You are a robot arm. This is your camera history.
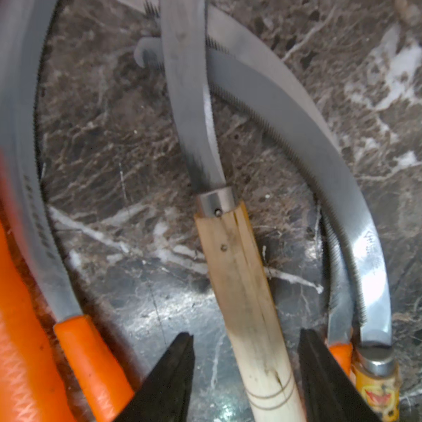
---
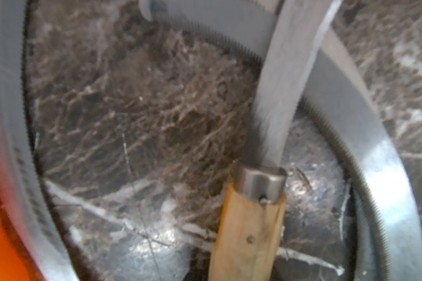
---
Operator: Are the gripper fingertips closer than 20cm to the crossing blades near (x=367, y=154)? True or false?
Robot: True
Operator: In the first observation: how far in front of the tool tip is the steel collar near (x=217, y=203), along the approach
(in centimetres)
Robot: 1.7cm
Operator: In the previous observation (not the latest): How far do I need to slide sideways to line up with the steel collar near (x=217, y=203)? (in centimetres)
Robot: 1.2cm left
